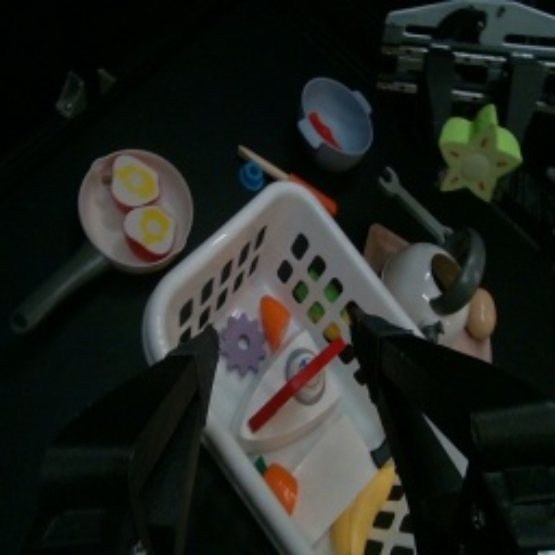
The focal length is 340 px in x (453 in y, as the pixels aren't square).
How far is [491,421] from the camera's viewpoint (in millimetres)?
73

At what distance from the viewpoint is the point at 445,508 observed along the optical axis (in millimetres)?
100

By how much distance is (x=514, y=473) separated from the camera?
0.07m

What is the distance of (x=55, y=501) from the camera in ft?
0.22

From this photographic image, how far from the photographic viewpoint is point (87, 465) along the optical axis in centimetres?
7.0

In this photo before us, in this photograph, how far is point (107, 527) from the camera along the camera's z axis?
0.07 metres
